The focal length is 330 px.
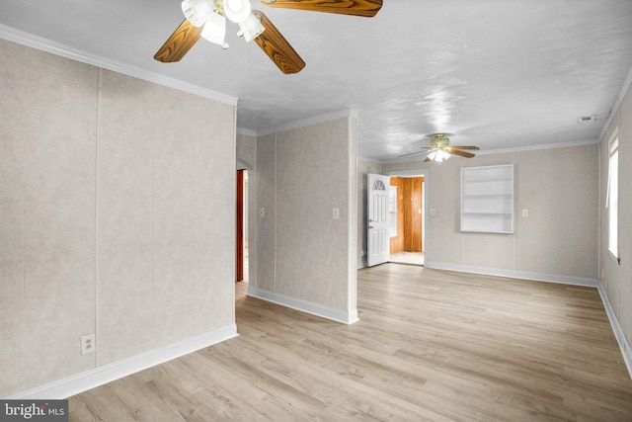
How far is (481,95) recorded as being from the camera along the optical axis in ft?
10.6

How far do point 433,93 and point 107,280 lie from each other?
3256 mm

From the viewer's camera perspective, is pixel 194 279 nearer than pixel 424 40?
No

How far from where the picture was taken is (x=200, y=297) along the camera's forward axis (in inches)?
123

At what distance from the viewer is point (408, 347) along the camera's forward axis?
3.12 m

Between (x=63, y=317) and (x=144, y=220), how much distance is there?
33.7 inches

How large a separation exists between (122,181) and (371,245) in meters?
5.40

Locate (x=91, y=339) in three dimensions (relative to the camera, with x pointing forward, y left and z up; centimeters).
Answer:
(243, 165, -94)

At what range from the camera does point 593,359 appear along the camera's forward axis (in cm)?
285

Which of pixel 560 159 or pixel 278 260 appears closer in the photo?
pixel 278 260

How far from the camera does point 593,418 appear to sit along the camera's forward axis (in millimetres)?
2062

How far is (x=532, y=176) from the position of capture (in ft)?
19.2

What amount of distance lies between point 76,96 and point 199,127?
966 millimetres

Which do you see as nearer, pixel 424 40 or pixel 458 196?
pixel 424 40

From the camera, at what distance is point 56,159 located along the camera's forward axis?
228 centimetres

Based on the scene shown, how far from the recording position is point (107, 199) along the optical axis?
252 cm

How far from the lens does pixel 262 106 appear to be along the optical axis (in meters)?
3.59

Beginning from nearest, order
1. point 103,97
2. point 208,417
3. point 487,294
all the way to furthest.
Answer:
point 208,417
point 103,97
point 487,294

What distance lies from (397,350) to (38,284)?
2.85 meters

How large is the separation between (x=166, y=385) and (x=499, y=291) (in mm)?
4819

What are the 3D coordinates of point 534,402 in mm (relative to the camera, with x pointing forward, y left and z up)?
(2236, -1480, -1297)

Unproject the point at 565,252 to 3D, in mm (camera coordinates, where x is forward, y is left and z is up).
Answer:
(5602, -4227, -703)

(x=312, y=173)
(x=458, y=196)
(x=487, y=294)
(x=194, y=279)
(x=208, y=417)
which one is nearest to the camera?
(x=208, y=417)
